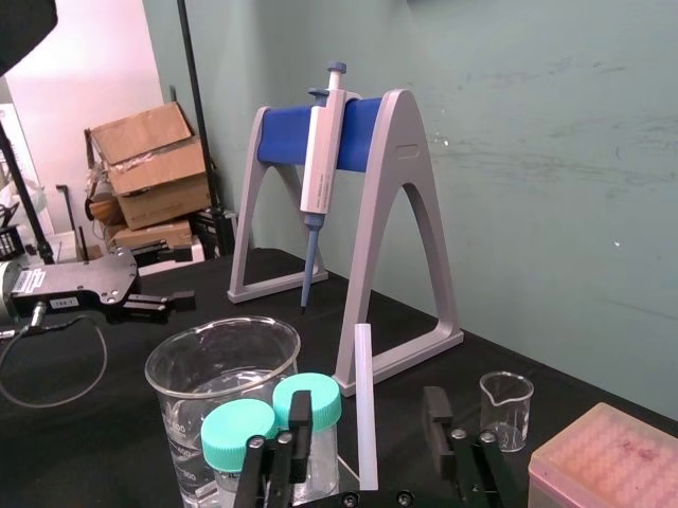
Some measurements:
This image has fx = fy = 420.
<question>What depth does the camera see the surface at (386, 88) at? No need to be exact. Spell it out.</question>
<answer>thirty-five inches</answer>
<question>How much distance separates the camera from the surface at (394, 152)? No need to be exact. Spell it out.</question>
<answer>fourteen inches</answer>
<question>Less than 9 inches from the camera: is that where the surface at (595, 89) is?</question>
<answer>no</answer>
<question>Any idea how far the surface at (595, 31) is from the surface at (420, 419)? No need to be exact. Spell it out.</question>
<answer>twenty-one inches</answer>
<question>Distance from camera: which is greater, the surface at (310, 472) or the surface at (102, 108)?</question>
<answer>the surface at (102, 108)</answer>
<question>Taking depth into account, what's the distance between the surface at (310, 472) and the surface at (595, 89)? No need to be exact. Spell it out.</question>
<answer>twenty-four inches</answer>
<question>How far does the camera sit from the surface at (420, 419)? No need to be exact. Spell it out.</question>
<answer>fourteen inches</answer>
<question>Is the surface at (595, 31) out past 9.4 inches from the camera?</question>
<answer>yes</answer>
